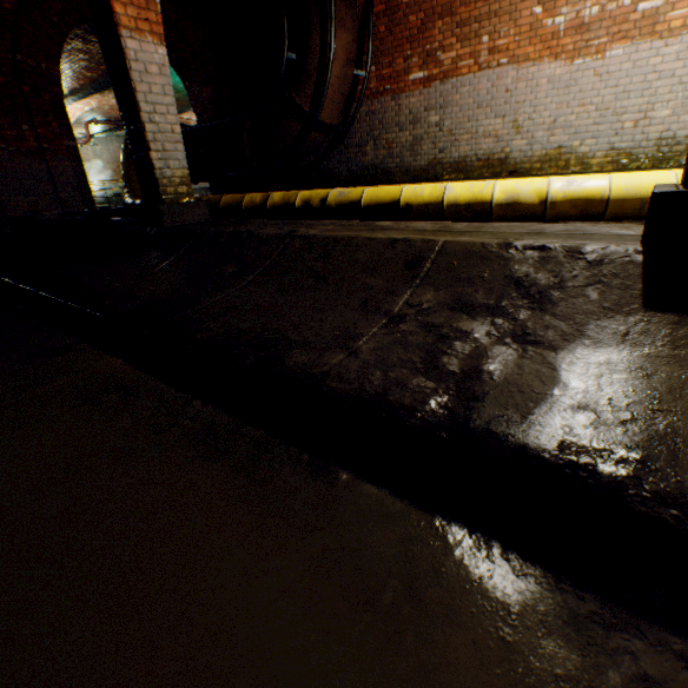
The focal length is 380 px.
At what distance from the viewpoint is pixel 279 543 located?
0.99 metres

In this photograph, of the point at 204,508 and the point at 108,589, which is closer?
the point at 108,589

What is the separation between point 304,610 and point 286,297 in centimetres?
176

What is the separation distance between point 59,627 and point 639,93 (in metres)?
7.53

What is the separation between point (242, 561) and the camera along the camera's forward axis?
0.96 metres

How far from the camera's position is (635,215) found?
3.27 metres

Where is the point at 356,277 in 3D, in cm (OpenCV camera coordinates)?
(8, -41, 228)

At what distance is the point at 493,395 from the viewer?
4.18ft

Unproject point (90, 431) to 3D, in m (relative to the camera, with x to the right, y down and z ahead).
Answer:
(-0.99, 0.34, 1.52)

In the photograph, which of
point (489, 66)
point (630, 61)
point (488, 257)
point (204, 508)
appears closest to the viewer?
point (204, 508)

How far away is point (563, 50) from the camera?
5.32 metres

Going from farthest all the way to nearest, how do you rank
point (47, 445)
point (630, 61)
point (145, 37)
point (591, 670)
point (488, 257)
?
point (630, 61)
point (145, 37)
point (488, 257)
point (47, 445)
point (591, 670)

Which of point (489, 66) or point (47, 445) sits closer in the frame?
point (47, 445)

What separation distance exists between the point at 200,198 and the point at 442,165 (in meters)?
4.43

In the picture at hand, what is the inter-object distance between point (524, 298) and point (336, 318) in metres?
0.92

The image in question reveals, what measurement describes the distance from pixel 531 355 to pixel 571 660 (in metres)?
0.95

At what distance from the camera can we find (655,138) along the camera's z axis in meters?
5.08

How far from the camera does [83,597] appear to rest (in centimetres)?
91

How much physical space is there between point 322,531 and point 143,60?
4.89 metres

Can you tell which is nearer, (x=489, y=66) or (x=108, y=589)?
(x=108, y=589)

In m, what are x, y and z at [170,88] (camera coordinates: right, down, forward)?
(-1.91, -2.82, 4.12)

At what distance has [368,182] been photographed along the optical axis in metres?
8.17

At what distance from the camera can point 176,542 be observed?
1.02 m
